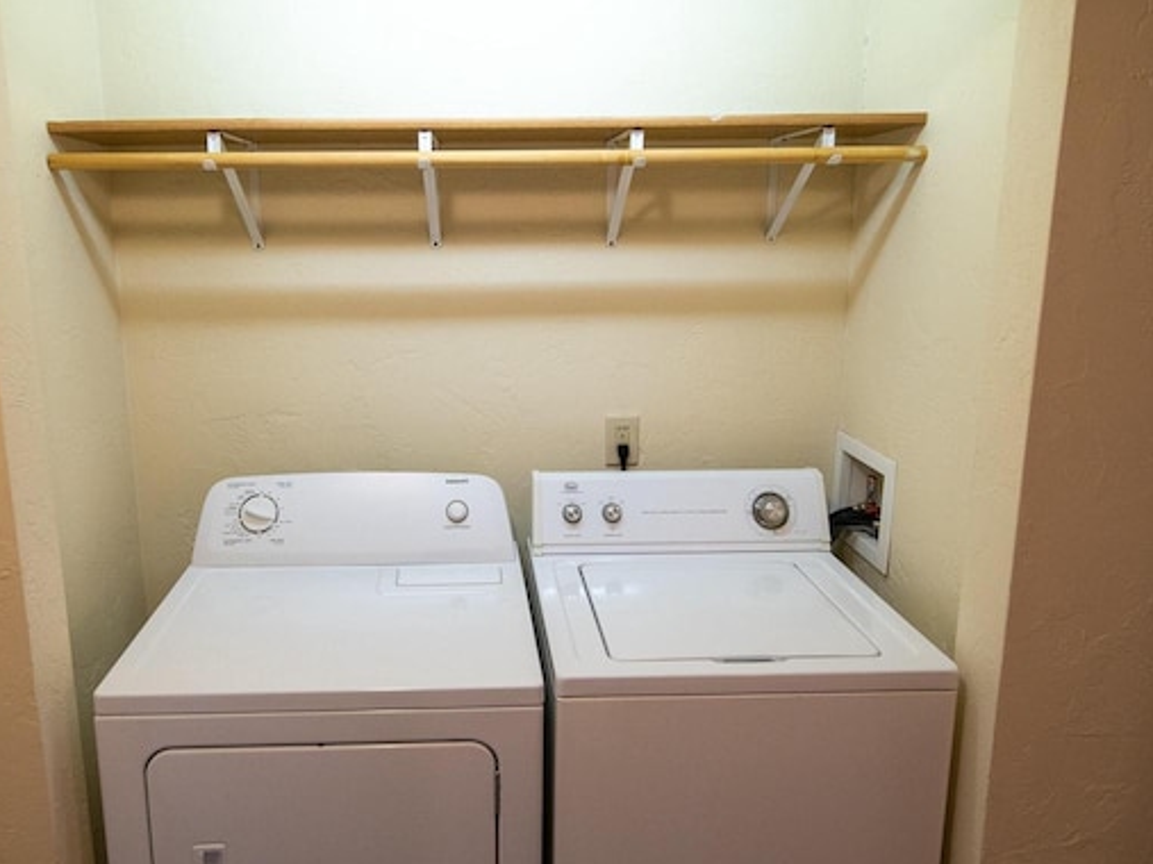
- Q: distance between the washer lid located at (717, 612) and the wooden shelf located at (483, 146)? Reply in plain English.
- I get 0.90 metres.
- Measure the straight-line distance from pixel (408, 273) to pixel (262, 424). Reply in plain English.
- ~0.42 metres
- Pixel (214, 330) — depth? Reply in plain English.
- Somewhere near 1.64 metres.
- Looking at this photo, what's the depth of the wooden shelf? Reply in plain English.
- Maybe 1.52 metres.
- What's the z-distance of pixel (1101, 421) from the camera? Reply in plain English.
- Roughly 1.08 metres from the viewpoint.
